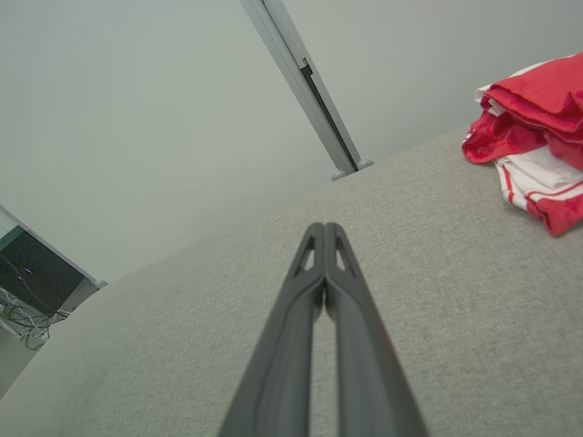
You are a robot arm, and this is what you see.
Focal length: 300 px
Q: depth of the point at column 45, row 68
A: 69.5 centimetres
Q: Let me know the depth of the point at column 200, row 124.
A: 70.9 centimetres
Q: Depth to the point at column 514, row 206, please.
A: 21.2 centimetres
